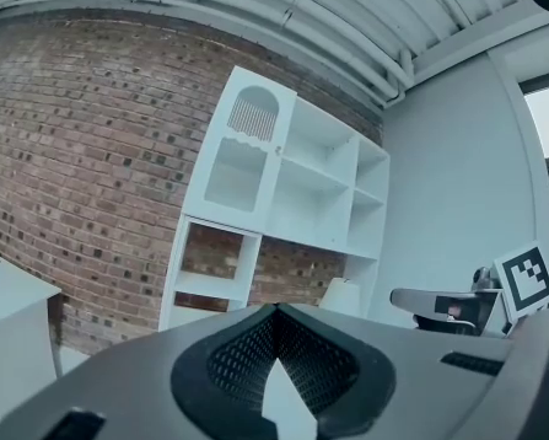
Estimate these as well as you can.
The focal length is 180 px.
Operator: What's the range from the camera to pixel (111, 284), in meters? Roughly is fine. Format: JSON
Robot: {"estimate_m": 0.70}
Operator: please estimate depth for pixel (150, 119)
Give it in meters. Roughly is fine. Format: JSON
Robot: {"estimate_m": 0.78}
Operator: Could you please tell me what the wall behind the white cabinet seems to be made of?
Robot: Brick
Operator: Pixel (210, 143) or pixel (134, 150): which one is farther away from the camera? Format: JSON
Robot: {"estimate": "pixel (134, 150)"}
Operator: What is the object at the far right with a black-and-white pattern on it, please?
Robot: It is a square marker, like a printed fiducial tag.
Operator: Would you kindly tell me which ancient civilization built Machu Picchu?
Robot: The Inca
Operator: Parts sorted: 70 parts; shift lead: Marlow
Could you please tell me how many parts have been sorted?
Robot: 70 parts
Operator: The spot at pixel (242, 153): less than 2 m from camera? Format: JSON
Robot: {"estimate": true}
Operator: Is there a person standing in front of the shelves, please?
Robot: No, there is nobody in front of the shelves.
